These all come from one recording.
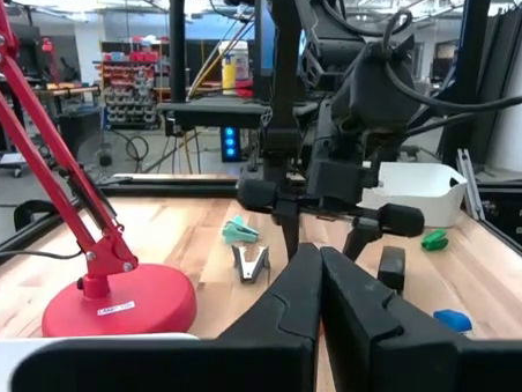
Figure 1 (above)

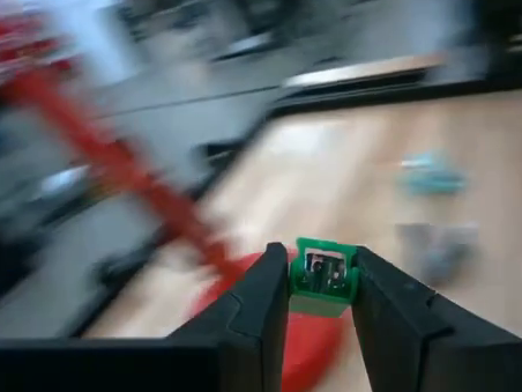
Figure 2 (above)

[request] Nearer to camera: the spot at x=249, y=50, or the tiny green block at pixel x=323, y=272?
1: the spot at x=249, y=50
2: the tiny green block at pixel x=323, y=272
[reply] 2
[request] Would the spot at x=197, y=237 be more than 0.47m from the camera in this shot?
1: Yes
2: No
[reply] 2
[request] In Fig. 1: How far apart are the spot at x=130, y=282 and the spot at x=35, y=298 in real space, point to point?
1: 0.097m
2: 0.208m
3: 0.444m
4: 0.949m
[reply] 1
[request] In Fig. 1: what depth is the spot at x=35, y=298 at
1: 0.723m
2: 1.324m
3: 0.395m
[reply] 3
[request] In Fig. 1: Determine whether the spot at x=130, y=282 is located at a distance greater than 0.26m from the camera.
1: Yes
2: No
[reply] 1
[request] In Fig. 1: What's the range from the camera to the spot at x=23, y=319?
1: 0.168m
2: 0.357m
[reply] 2
